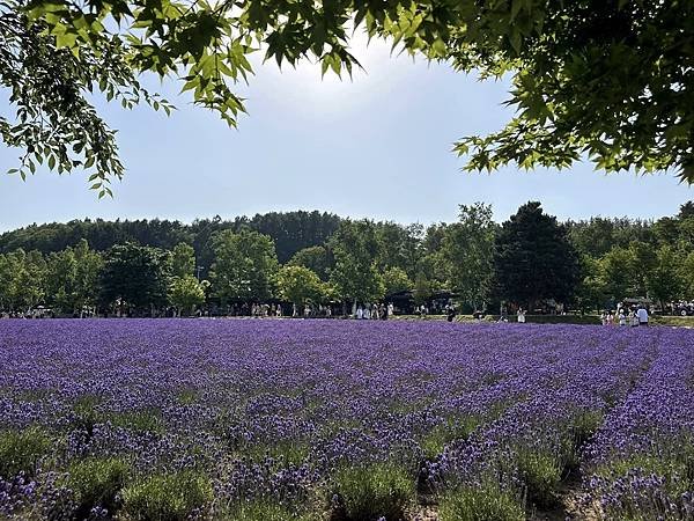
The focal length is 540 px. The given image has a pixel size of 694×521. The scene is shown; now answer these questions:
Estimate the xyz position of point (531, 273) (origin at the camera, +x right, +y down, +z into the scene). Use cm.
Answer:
(1572, 113, 4641)

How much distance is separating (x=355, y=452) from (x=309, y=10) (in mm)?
3378

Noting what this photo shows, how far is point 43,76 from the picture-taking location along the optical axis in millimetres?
4289

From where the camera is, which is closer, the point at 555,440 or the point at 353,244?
the point at 555,440

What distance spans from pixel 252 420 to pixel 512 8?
15.2ft

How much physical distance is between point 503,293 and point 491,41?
46.8 metres

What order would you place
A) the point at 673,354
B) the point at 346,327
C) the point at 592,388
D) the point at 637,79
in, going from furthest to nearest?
the point at 346,327 > the point at 673,354 > the point at 592,388 > the point at 637,79

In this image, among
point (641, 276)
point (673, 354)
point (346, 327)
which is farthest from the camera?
point (641, 276)

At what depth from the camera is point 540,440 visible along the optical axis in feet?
15.9

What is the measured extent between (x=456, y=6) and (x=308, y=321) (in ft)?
106

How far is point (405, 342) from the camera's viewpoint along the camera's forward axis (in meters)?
16.4

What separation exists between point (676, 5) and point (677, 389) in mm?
6233

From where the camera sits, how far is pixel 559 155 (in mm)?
3840

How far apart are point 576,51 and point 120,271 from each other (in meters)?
58.2

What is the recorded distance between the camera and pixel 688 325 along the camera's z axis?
3038 centimetres

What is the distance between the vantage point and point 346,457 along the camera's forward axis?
4301 millimetres

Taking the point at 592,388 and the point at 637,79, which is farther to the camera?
the point at 592,388

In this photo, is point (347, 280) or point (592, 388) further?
point (347, 280)

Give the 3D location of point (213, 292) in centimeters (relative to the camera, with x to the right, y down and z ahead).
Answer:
(-1531, 365, 6241)

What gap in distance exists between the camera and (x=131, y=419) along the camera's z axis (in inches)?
210

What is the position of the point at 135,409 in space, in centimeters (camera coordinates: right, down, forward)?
(-219, 154, 564)

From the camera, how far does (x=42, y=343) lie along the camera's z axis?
13.7 m

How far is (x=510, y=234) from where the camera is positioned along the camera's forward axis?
49875 millimetres
